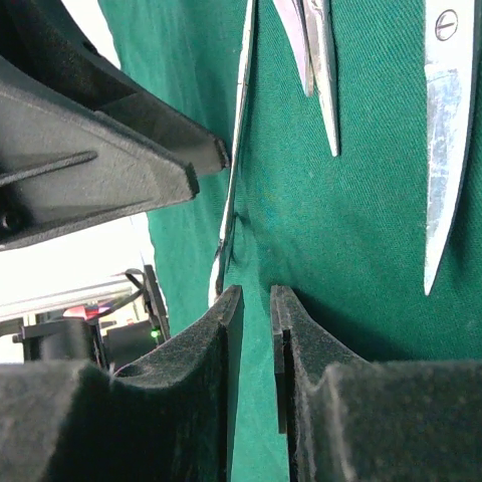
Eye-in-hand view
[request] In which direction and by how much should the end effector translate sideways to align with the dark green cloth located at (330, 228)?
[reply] 22 mm to the right
